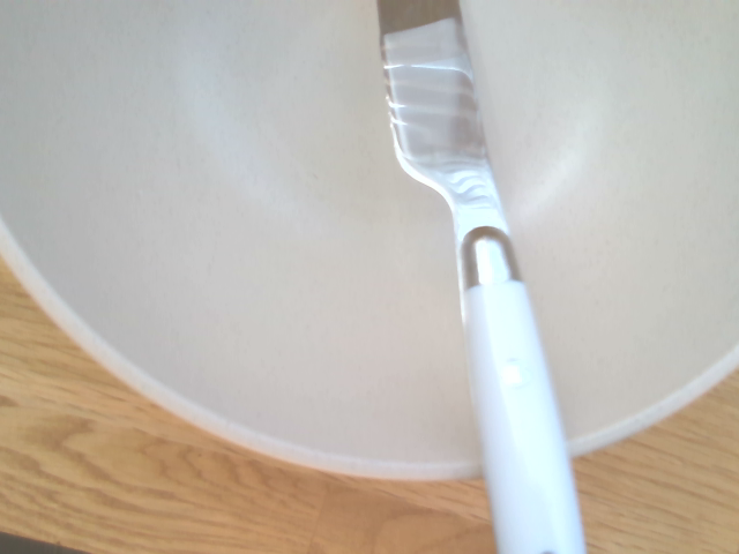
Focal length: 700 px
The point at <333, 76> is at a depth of 211 mm.
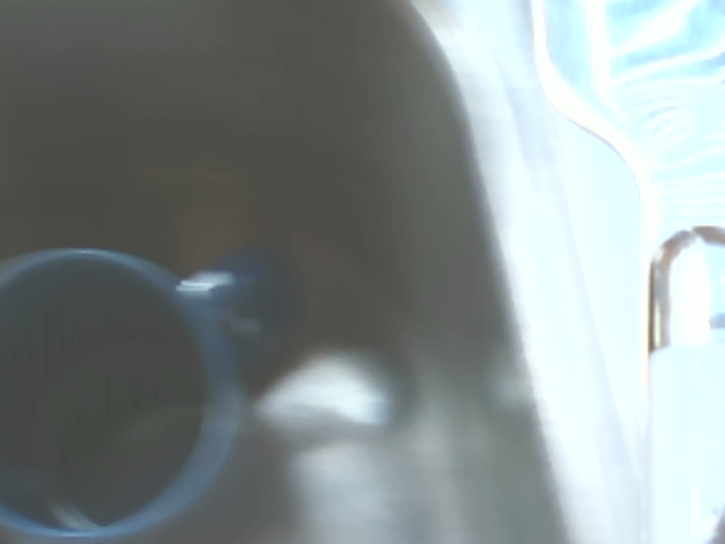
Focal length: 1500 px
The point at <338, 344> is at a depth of 528 mm.
